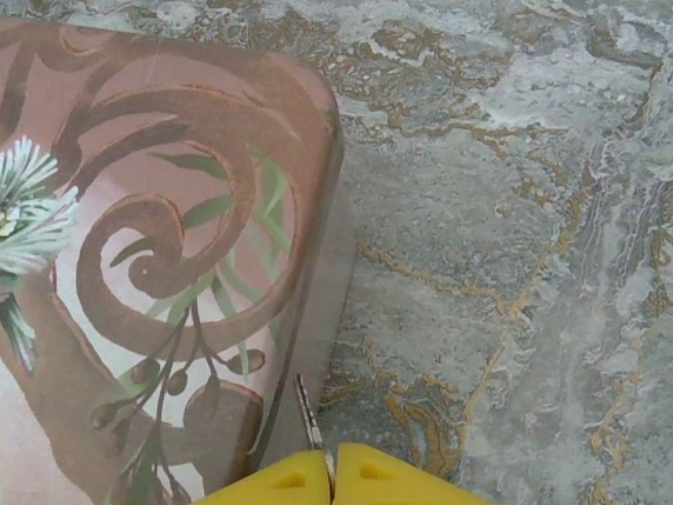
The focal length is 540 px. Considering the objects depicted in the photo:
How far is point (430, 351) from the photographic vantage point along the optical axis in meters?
0.168

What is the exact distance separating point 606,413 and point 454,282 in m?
0.059

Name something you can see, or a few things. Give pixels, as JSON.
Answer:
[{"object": "key", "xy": [310, 425]}]

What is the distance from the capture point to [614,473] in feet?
0.502

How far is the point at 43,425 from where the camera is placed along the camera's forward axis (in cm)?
8.5

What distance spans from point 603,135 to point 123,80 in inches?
5.96

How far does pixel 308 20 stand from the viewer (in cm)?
20.8

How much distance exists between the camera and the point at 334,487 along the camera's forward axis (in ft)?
0.247

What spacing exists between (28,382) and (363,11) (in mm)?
175

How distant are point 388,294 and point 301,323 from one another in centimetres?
7.5

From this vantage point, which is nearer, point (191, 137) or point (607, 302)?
point (191, 137)

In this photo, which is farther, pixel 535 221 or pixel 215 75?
pixel 535 221

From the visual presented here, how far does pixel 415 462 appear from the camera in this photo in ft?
0.524

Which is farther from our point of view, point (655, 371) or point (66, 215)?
point (655, 371)

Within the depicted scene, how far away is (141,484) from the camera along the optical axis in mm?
81

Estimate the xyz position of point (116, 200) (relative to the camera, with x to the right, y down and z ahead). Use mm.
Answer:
(-39, -9, 96)

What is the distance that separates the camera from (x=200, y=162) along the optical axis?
0.321ft

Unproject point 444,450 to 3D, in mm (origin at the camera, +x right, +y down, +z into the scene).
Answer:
(33, 60, 160)
